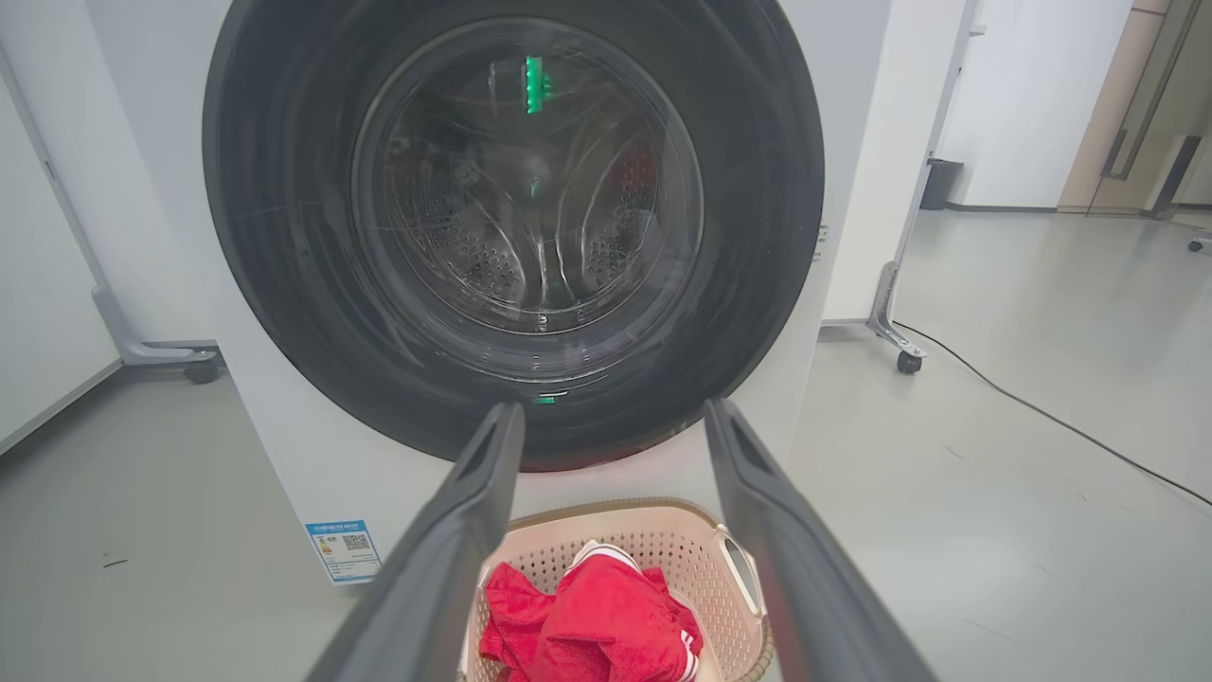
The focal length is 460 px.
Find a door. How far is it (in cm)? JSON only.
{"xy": [515, 219], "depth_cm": 42.8}
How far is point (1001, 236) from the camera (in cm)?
231.1
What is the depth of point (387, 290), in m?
0.407
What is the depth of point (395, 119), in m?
0.352
